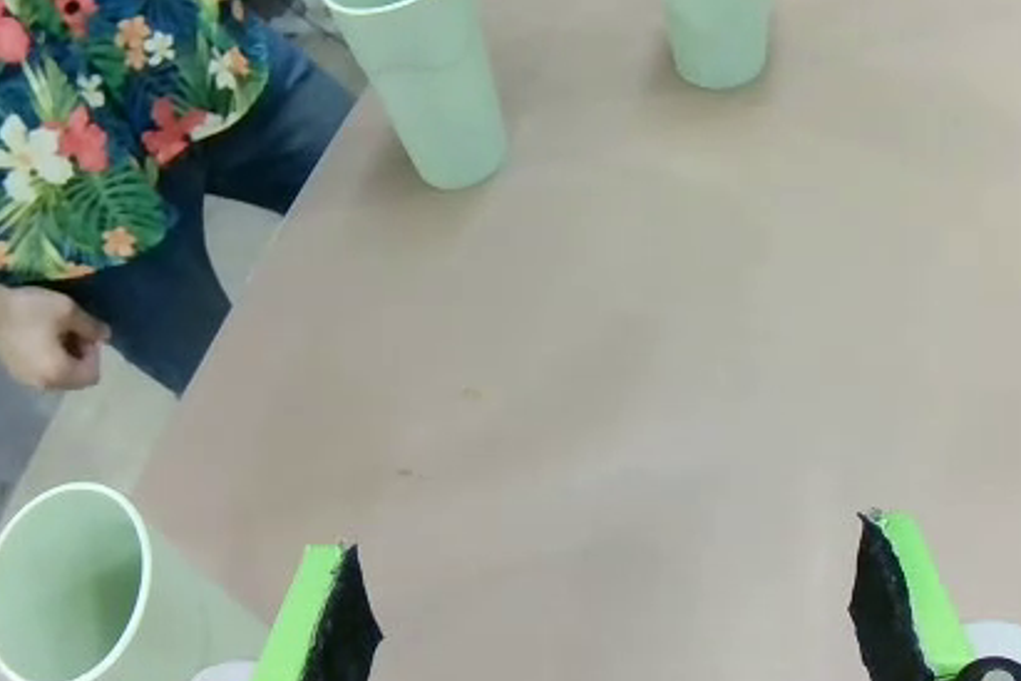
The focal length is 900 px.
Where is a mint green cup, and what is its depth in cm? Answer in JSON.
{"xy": [406, 23], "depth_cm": 48.4}
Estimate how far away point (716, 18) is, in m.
0.566
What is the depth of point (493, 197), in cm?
59.6
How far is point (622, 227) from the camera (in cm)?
55.9
